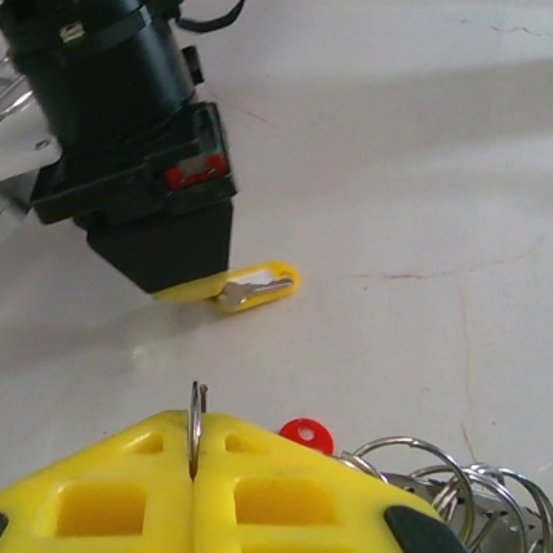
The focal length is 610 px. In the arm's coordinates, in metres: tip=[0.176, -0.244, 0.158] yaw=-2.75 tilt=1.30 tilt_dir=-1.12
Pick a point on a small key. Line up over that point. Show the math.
Small key: at (235, 295)
Where the gripper would land: below the image
Gap right in the image ≈ -0.008 m
Gap up in the image ≈ 0.143 m
Image right, in the arm's axes = (cos(yaw), sin(yaw)) = (cos(-2.75), sin(-2.75)) = (-0.924, -0.382)
Image up, in the arm's axes = (-sin(yaw), cos(yaw)) = (0.382, -0.924)
Move = gap right * image right + gap up * image up = -0.008 * (-0.924, -0.382) + 0.143 * (0.382, -0.924) = (0.062, -0.129) m
New position = tip + move = (0.176, -0.244) + (0.062, -0.129) = (0.238, -0.373) m
Length of the move = sqrt(0.062^2 + (-0.129)^2) = 0.143 m
Lined up already (within 0.02 m)? 0.143 >= 0.02, so no
